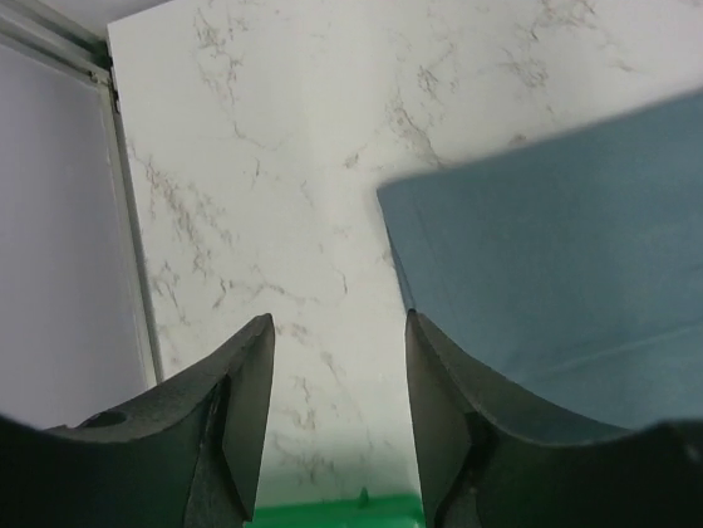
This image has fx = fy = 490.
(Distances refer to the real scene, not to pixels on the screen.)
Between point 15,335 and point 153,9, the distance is 266 millimeters.
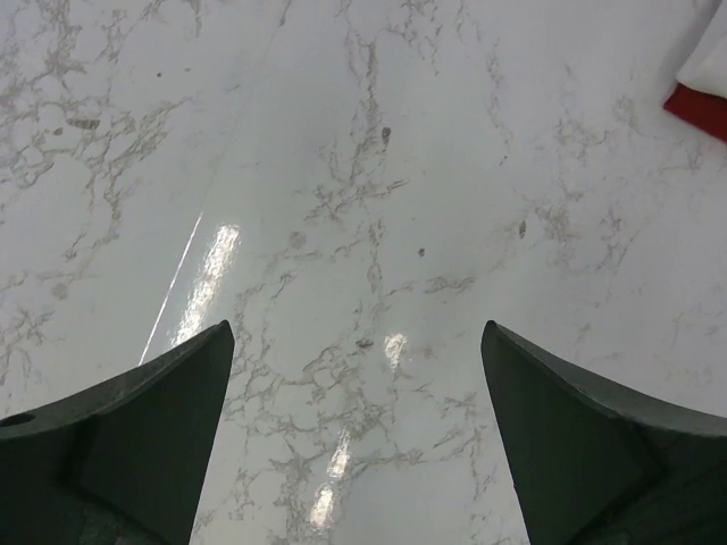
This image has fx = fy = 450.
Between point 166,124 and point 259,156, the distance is 78 millimeters.
